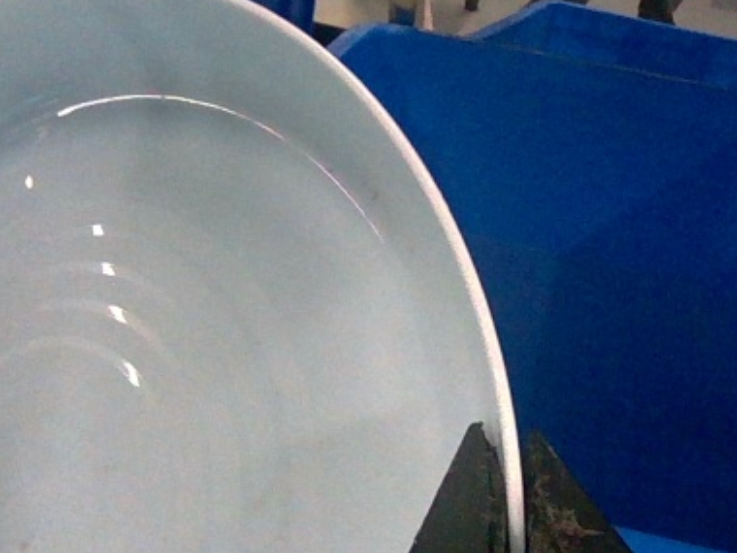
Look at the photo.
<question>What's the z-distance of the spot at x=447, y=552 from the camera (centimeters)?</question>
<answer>7.5</answer>
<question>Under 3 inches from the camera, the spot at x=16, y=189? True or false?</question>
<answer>False.</answer>
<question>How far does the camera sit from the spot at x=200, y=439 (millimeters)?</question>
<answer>129</answer>
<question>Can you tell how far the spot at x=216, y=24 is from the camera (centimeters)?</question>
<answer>12.0</answer>
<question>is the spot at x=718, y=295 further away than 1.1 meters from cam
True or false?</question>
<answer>False.</answer>
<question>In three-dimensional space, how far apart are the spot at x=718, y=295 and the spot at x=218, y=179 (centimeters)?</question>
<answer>53.3</answer>
